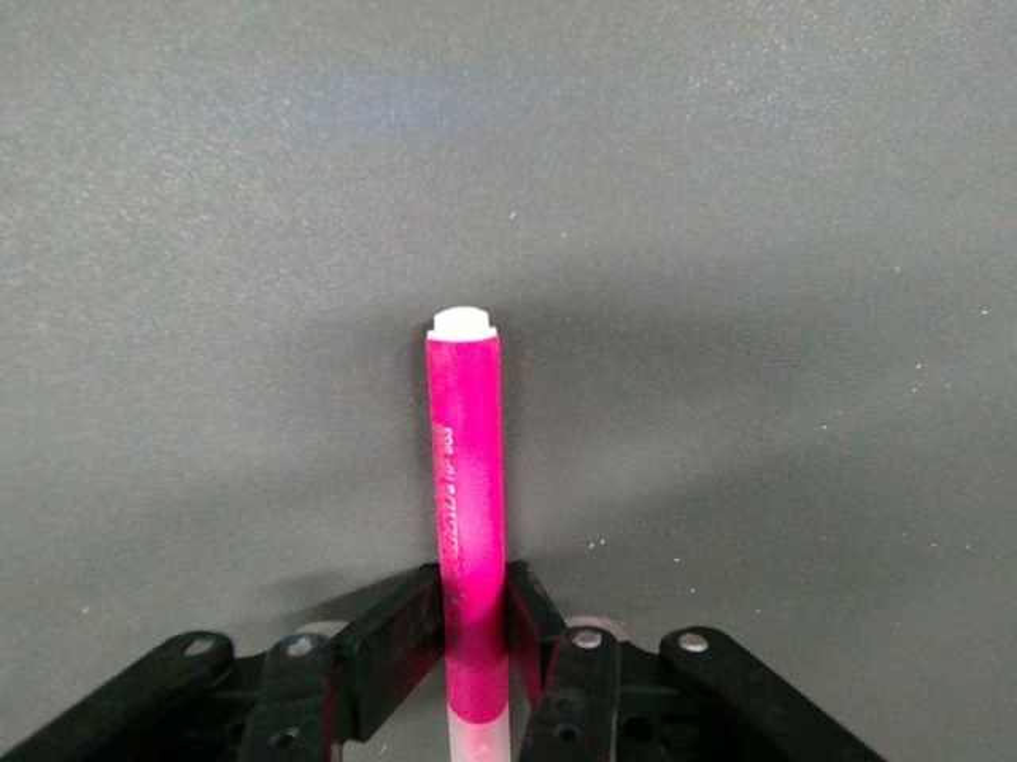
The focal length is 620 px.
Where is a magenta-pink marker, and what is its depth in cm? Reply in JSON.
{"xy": [466, 475], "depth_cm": 13.1}
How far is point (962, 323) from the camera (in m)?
0.153
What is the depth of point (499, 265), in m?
0.139
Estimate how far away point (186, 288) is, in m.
0.134
